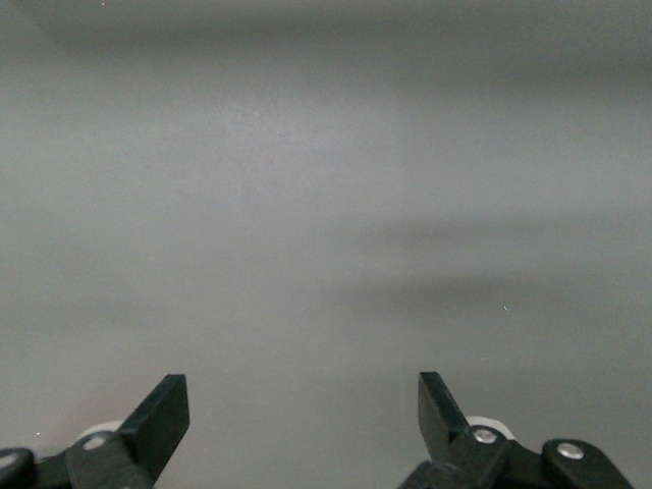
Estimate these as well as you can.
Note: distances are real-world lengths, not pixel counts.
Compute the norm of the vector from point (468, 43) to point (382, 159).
~162 mm

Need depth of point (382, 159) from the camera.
~486 mm

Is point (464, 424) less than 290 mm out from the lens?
Yes

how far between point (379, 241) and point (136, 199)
~324 mm

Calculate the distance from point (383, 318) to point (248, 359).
~200 mm

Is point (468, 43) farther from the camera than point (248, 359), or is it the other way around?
Point (248, 359)

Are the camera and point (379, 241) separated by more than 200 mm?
Yes

